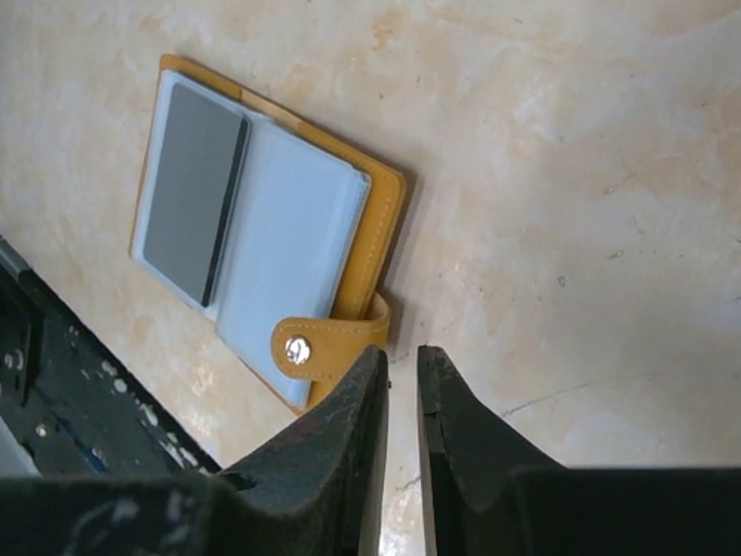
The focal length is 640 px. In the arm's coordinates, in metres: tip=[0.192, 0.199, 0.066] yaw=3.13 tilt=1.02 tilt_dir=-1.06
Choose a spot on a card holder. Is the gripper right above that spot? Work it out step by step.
Card holder: pixel (301, 353)
Going straight down, the gripper lands at: (525, 331)
Error right in the picture ≈ -0.070 m
Error up in the picture ≈ -0.011 m
Picture right, in the arm's axes = (cos(yaw), sin(yaw)) = (cos(3.13), sin(3.13)) = (-1.000, 0.012)
Picture up, in the arm's axes = (-sin(yaw), cos(yaw)) = (-0.012, -1.000)
Move = error right × picture right + error up × picture up = -0.070 × (-1.000, 0.012) + (-0.011) × (-0.012, -1.000) = (0.070, 0.010) m
Target = tip + move = (0.192, 0.199) + (0.070, 0.010) = (0.262, 0.209) m
Distance to move = √(0.070² + 0.010²) = 0.071 m
Lined up (within 0.02 m)? 0.071 ≥ 0.02, so no
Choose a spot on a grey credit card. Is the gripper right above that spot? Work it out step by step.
Grey credit card: pixel (205, 129)
Going straight down, the gripper lands at: (525, 331)
Error right in the picture ≈ -0.146 m
Error up in the picture ≈ 0.073 m
Picture right, in the arm's axes = (cos(yaw), sin(yaw)) = (cos(3.13), sin(3.13)) = (-1.000, 0.012)
Picture up, in the arm's axes = (-sin(yaw), cos(yaw)) = (-0.012, -1.000)
Move = error right × picture right + error up × picture up = -0.146 × (-1.000, 0.012) + 0.073 × (-0.012, -1.000) = (0.145, -0.075) m
Target = tip + move = (0.192, 0.199) + (0.145, -0.075) = (0.337, 0.124) m
Distance to move = √(0.145² + (-0.075)²) = 0.163 m
Lined up (within 0.02 m)? 0.163 ≥ 0.02, so no
